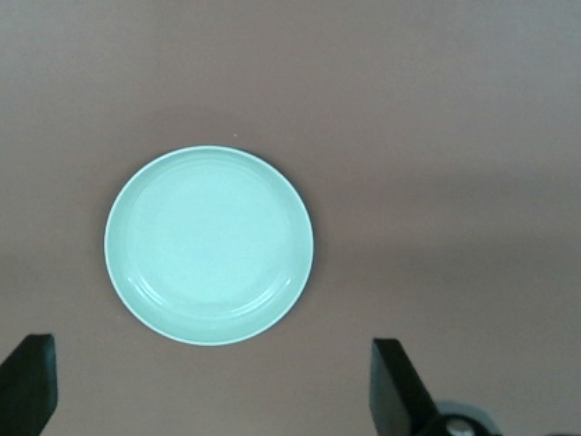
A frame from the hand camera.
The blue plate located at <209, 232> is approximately 198 millimeters in width.
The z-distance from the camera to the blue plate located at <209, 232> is 532 millimeters.
